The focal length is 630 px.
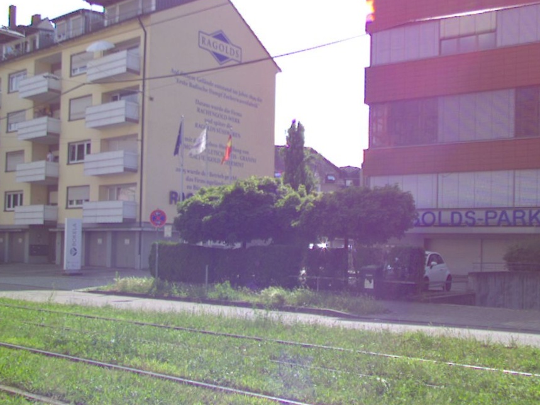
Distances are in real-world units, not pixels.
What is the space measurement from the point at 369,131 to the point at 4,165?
26581mm

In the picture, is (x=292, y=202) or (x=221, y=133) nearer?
(x=292, y=202)

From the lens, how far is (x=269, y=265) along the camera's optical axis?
2254cm

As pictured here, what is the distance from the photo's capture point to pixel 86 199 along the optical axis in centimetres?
3946

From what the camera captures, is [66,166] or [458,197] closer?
[458,197]

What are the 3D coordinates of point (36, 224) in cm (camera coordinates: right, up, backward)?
(-1521, -143, -4057)

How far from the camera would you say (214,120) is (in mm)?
40844

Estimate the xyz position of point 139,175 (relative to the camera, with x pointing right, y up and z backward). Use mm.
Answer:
(-7547, 1502, -36328)

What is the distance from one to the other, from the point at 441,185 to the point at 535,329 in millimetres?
21635

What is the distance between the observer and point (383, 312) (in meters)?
16.5

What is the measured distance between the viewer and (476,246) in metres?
35.5

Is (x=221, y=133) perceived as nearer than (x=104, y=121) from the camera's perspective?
No

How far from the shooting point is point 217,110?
4118 centimetres

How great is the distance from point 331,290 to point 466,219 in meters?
15.5

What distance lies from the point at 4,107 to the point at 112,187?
14.1 meters

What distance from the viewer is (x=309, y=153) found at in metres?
53.2

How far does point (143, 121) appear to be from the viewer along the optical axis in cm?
3637

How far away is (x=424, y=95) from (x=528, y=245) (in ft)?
38.0

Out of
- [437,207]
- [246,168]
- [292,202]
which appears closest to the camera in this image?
[292,202]

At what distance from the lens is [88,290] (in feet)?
78.0

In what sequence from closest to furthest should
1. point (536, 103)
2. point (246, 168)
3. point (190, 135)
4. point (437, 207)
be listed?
point (536, 103)
point (437, 207)
point (190, 135)
point (246, 168)

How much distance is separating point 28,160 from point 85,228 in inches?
324

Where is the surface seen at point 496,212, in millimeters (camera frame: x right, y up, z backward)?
(11870, -550, -33060)
